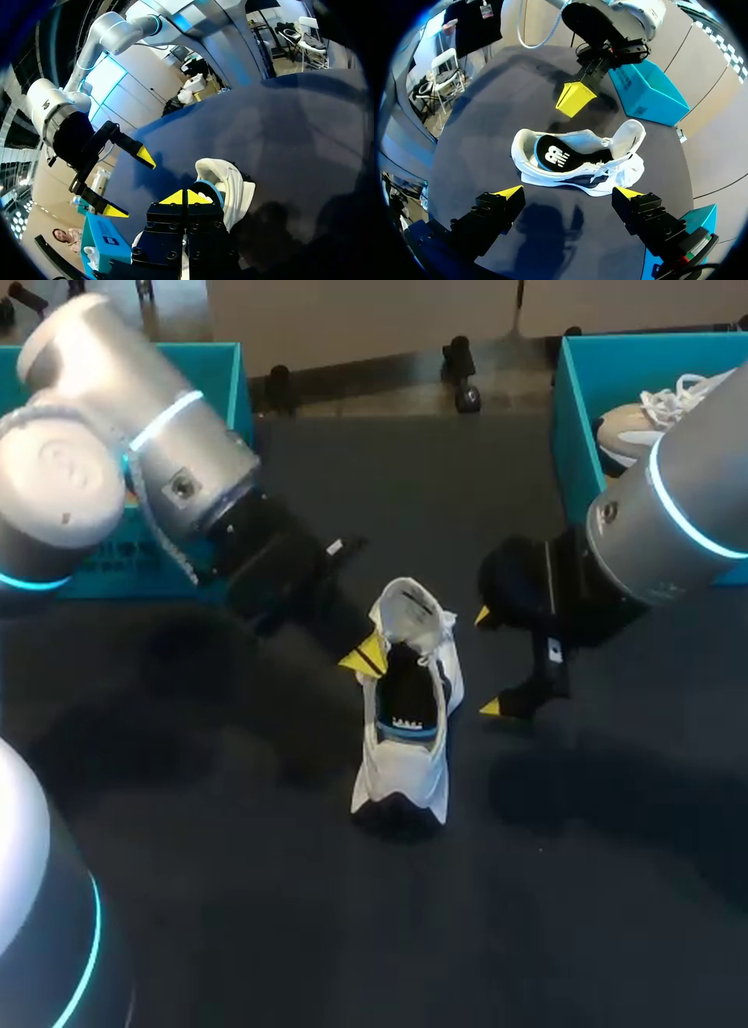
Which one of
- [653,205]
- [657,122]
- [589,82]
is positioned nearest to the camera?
[653,205]

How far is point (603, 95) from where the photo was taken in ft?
1.370

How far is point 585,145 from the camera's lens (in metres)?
0.226

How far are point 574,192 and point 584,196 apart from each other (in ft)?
0.082

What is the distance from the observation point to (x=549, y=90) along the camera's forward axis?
1.261ft

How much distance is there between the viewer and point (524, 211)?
21.5cm

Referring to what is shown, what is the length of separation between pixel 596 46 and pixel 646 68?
2.153 feet

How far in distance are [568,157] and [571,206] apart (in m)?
0.111

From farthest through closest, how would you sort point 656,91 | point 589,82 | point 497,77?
point 497,77, point 656,91, point 589,82

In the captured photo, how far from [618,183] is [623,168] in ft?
0.119

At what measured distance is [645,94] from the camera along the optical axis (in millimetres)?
298

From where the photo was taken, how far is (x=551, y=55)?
0.525 meters

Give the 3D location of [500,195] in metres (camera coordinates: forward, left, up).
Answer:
(0.075, 0.051, -0.038)

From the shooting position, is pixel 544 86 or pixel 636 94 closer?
pixel 636 94

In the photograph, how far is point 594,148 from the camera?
23.0 cm

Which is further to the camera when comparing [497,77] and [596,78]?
[497,77]

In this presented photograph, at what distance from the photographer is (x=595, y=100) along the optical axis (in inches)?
15.67

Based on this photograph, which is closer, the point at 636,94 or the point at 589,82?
the point at 589,82

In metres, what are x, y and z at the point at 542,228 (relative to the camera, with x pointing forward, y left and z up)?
(0.205, 0.055, -0.176)

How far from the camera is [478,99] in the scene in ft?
1.062

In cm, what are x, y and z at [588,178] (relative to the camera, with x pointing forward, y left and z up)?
(20.5, -3.4, -6.1)

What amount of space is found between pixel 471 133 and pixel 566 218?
12.99 inches

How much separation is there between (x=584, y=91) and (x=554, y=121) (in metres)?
0.221
